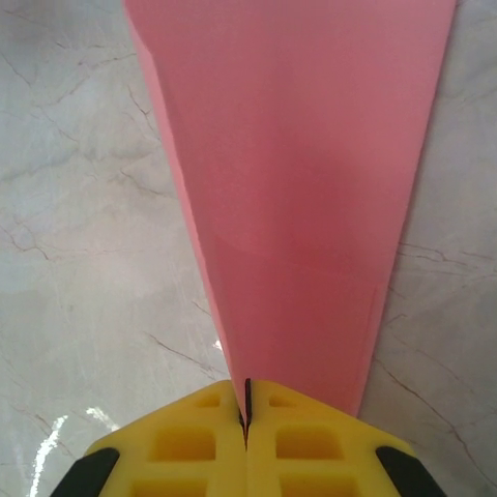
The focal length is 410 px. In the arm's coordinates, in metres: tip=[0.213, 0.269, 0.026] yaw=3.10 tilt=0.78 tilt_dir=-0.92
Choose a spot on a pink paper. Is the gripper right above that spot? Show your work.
Pink paper: pixel (307, 185)
Where the gripper would land: (280, 388)
Error right in the picture ~ 0.010 m
Error up in the picture ~ 0.052 m
Picture right, in the arm's axes = (cos(yaw), sin(yaw)) = (cos(3.10), sin(3.10)) = (-0.999, 0.042)
Picture up, in the arm's axes = (-sin(yaw), cos(yaw)) = (-0.042, -0.999)
Move = error right * picture right + error up * picture up = 0.010 * (-0.999, 0.042) + 0.052 * (-0.042, -0.999) = (-0.012, -0.052) m
Target = tip + move = (0.213, 0.269) + (-0.012, -0.052) = (0.201, 0.217) m
Length of the move = sqrt((-0.012)**2 + (-0.052)**2) = 0.053 m
Lined up (within 0.02 m)? 0.053 >= 0.02, so no
